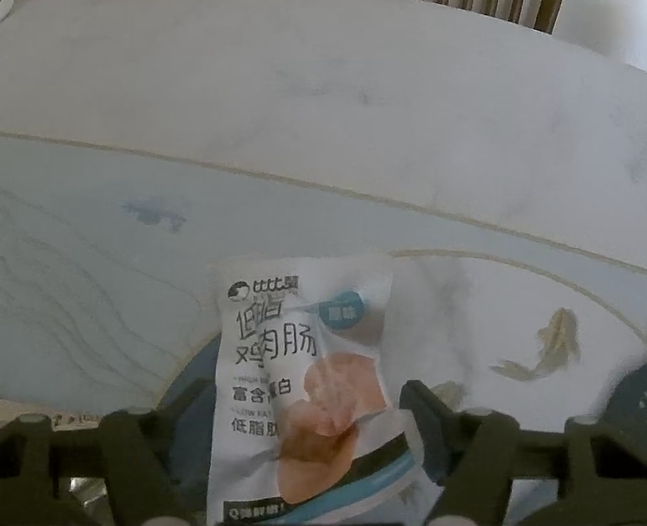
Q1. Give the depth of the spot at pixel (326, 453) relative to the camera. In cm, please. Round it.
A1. around 13 centimetres

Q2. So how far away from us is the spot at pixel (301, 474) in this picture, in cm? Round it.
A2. around 13 centimetres

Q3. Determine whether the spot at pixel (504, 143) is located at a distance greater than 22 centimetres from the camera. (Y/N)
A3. Y

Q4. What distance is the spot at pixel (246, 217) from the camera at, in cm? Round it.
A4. around 23 centimetres

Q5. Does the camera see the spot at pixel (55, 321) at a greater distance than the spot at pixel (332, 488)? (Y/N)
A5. Y

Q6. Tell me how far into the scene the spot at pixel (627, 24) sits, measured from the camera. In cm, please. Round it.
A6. around 85 centimetres

